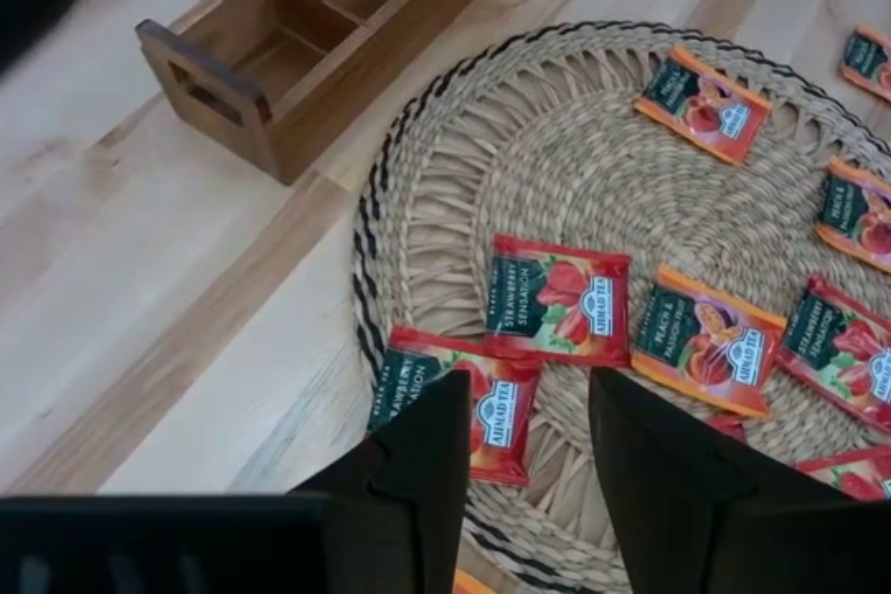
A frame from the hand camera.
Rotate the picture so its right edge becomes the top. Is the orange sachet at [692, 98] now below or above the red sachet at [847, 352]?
below

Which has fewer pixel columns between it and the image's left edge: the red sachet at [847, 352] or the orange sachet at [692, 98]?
the orange sachet

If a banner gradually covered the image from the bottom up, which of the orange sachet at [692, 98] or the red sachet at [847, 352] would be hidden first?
the red sachet

